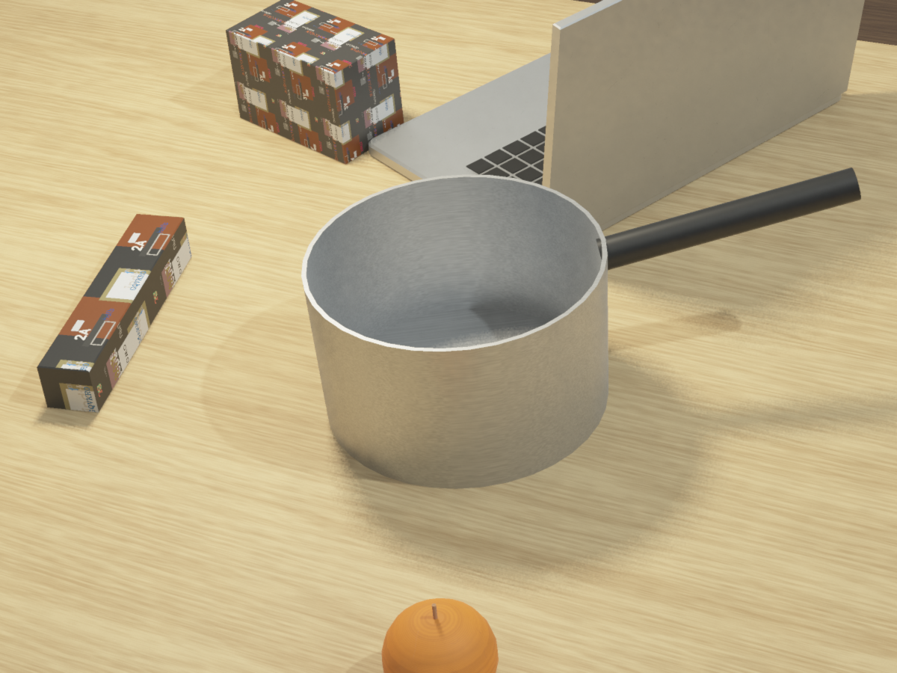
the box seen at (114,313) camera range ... 1.39 m
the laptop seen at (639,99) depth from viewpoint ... 1.42 m
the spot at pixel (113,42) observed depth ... 1.80 m
